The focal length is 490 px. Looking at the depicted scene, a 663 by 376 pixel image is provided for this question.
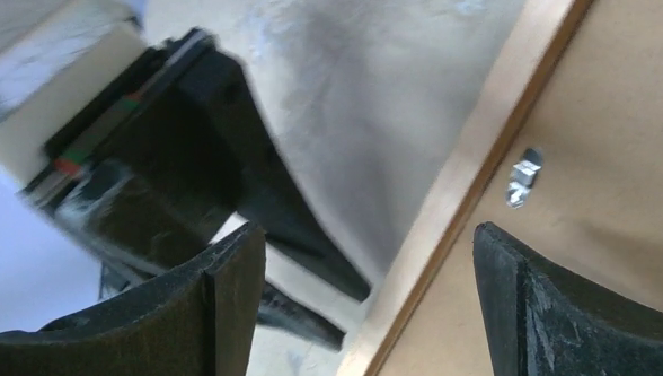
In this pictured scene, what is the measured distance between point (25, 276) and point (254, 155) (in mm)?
543

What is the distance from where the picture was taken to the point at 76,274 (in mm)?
641

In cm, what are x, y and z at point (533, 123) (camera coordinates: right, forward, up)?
(7.0, 16.3, 2.2)

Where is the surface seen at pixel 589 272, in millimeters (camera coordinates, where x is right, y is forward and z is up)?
(84, 152, -28)

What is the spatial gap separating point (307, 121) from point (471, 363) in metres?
0.156

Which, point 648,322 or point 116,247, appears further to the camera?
point 116,247

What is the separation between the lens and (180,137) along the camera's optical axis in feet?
0.562

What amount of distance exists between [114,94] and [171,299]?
0.094 metres

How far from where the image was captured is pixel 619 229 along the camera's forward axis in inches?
5.65

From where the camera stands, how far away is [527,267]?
3.96 inches

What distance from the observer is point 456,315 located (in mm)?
206

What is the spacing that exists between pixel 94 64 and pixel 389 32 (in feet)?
0.419

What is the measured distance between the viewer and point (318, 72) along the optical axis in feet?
0.889

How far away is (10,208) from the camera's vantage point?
1.799 ft

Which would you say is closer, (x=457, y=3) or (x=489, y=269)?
(x=489, y=269)

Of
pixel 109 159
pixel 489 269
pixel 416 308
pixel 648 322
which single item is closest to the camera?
pixel 648 322

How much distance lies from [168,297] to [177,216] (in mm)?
86

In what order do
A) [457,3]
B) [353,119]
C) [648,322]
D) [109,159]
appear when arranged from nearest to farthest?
[648,322]
[109,159]
[457,3]
[353,119]

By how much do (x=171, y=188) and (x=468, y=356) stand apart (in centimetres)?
13.6

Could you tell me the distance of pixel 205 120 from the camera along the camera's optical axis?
0.547 feet

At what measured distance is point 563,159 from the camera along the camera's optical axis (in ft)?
0.510

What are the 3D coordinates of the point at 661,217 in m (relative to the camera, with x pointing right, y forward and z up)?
(0.097, 0.134, -0.009)

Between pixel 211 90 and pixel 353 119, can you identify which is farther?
pixel 353 119
